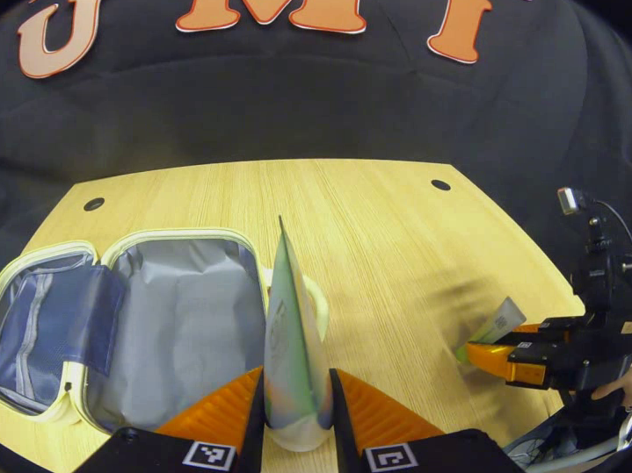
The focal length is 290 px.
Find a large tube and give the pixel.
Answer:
(291, 345)

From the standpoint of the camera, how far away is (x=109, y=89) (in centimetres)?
39.5

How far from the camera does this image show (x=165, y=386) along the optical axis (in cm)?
24.5

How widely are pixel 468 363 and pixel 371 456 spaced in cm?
33.5

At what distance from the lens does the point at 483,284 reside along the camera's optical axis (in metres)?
0.422

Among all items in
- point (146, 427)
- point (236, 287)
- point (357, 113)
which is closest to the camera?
point (146, 427)

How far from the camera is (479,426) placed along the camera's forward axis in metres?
0.226

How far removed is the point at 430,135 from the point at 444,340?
1.933 feet

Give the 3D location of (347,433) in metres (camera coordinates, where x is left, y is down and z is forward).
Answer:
(-0.013, 0.079, 0.076)

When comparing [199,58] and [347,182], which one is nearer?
[199,58]

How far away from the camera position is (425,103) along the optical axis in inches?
23.36

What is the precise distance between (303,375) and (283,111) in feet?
1.943

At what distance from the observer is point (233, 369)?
0.909ft

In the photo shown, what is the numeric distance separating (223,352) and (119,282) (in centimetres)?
18.9

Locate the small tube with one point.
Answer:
(502, 320)

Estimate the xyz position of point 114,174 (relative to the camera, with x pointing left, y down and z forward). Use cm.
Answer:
(49.6, -18.8, 55.6)

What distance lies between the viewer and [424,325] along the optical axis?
354 millimetres

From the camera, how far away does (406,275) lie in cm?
42.7

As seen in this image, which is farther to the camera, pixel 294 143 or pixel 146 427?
pixel 294 143
